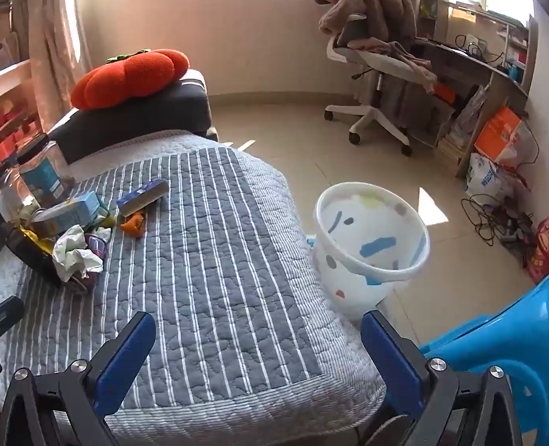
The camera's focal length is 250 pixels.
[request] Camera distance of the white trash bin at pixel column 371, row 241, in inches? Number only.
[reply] 18.2
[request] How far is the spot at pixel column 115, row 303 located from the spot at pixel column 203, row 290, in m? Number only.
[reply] 0.126
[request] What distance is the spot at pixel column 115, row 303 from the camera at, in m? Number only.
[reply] 0.263
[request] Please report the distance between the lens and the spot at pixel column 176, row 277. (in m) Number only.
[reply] 0.302
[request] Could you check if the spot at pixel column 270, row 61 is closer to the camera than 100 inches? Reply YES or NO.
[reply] YES
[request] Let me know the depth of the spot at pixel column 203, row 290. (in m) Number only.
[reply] 0.291
